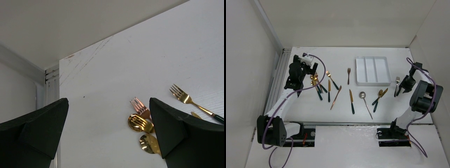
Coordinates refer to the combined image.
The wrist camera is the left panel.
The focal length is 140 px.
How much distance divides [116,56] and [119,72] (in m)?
0.067

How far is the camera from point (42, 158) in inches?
3.87

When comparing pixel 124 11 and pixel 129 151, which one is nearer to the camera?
pixel 129 151

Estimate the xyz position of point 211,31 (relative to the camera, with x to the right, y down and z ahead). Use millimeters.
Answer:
(283, -154, 387)

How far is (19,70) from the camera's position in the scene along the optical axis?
580 mm

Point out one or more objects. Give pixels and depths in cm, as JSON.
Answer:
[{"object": "gold spoon", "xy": [149, 143], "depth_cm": 31.5}, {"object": "copper fork", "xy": [140, 107], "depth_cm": 35.9}]

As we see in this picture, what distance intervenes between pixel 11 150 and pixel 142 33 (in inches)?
19.13

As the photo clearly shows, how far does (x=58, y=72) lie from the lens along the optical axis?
1.863 ft

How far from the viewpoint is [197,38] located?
1.295 ft

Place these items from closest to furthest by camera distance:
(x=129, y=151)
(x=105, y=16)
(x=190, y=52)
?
1. (x=129, y=151)
2. (x=190, y=52)
3. (x=105, y=16)

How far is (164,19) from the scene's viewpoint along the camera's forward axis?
1.540ft

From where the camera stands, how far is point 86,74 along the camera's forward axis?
48.6 cm

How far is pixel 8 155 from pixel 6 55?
61.9 centimetres

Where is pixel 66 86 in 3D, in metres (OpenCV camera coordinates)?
(-0.169, 0.004, 0.494)

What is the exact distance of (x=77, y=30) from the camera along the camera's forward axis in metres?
0.476

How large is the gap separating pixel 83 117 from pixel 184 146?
0.363m

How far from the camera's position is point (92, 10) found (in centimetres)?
43.1

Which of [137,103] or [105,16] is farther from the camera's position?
[105,16]
